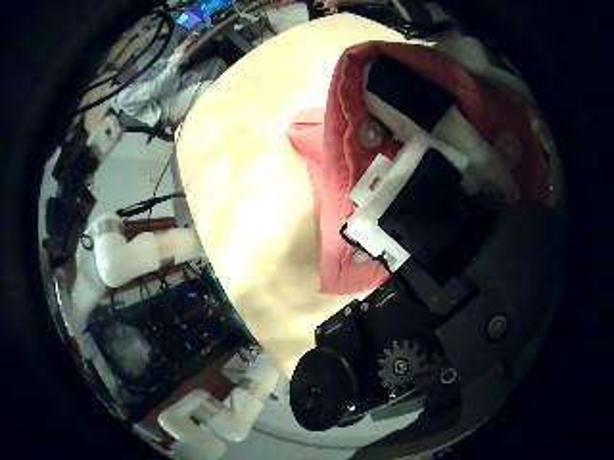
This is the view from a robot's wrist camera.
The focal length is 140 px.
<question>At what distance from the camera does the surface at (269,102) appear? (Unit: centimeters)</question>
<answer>The surface at (269,102) sits about 23.0 centimeters away.</answer>
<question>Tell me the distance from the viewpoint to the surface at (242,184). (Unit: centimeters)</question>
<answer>Roughly 27.0 centimeters.</answer>
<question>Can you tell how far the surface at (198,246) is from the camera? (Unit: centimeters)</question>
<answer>Its depth is about 34.9 centimeters.</answer>
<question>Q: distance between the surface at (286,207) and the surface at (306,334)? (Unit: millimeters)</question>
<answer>About 264 millimeters.</answer>
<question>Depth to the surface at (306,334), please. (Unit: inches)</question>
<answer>The surface at (306,334) sits about 10.3 inches away.</answer>
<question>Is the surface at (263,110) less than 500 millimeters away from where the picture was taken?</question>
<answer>yep</answer>
